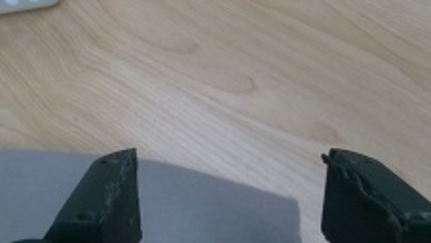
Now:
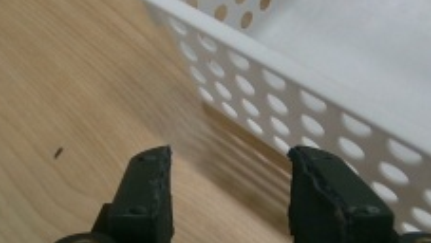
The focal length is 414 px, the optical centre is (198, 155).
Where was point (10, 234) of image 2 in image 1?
out of view
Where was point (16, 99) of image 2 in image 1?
out of view
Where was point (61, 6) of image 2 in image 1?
out of view
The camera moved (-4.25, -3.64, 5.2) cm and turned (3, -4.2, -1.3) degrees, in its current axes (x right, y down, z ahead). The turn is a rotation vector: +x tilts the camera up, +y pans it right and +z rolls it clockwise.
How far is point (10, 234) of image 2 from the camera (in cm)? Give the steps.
Same point in image 1: out of view, so can't triangulate
Estimated depth: about 19.2 cm
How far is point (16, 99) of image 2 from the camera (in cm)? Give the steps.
Same point in image 1: out of view, so can't triangulate
Estimated depth: about 23.1 cm
